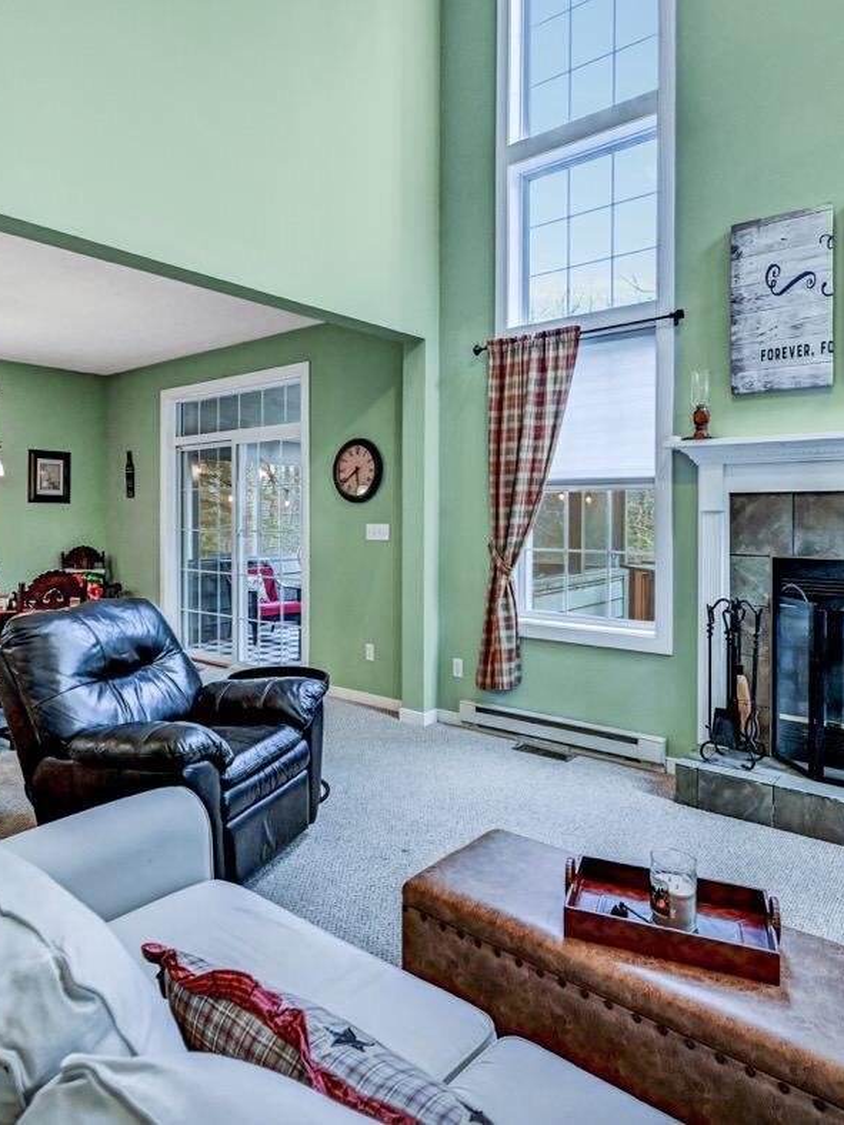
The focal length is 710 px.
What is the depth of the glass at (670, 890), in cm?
158.2
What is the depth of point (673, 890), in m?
1.535
